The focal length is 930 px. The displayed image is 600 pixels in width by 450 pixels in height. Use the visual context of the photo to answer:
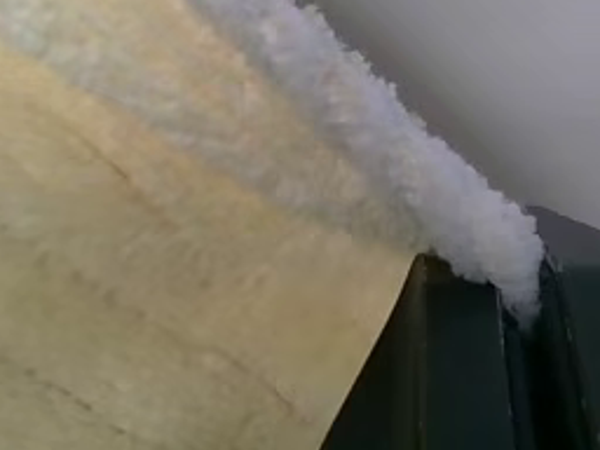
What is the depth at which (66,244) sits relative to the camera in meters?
0.11

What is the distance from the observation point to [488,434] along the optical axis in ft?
0.21

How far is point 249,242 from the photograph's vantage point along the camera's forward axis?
103 mm

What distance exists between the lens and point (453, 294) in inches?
2.88

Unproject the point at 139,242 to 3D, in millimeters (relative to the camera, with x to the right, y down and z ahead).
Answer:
(-17, 2, 105)

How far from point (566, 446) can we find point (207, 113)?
0.05 metres

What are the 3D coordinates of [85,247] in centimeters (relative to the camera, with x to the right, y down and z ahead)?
(-2.3, 0.2, 10.6)

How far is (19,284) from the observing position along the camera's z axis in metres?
0.11

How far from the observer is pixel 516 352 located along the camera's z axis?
73 millimetres

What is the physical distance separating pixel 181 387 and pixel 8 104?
37mm

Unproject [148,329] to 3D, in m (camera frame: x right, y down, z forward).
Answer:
(-0.016, 0.011, 0.105)

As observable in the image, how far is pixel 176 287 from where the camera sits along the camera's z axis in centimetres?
10.4

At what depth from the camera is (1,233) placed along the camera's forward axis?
107 mm

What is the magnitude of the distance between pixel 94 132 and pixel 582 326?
0.195ft

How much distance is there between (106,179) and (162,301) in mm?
15

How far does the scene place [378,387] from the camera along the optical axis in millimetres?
69
